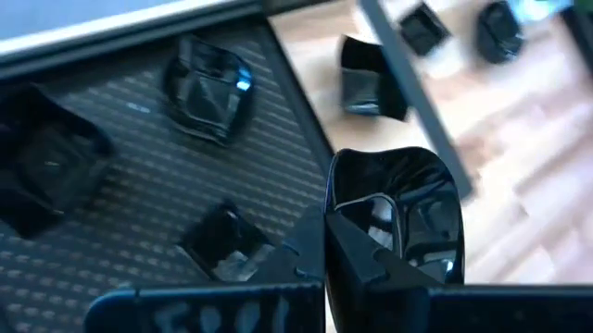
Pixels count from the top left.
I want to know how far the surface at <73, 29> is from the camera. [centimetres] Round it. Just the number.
26
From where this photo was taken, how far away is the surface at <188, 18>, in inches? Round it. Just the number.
11
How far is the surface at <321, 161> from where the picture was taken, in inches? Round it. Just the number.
13
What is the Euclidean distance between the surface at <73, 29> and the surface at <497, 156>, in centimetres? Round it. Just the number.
50
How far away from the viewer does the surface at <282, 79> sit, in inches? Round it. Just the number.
13
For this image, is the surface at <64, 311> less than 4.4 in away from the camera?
No
